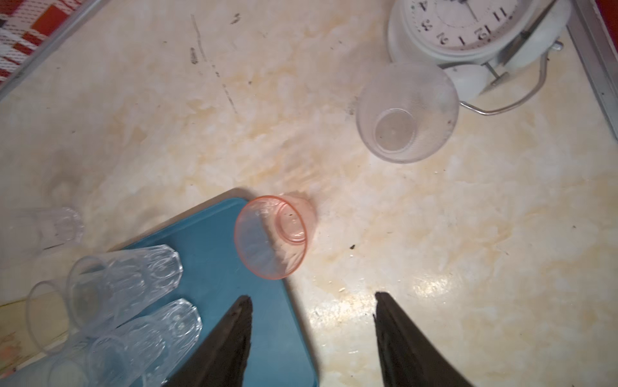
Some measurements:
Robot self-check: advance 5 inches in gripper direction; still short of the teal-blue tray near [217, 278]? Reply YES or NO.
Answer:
YES
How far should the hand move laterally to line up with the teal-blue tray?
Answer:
Left: 5.2 inches
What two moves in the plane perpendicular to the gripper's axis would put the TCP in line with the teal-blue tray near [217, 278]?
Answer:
Left: 5.2 inches, then down: 6.0 inches
